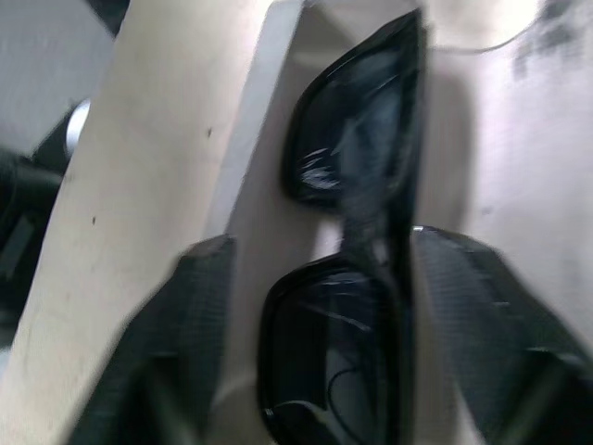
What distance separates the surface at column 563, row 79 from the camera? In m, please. 0.116 meters
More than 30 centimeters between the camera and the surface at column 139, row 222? no
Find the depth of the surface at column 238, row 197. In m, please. 0.119 meters
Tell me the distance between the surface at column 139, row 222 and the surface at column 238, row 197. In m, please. 0.061 meters
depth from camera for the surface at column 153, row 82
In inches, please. 6.9 inches
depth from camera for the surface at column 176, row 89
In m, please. 0.172 meters
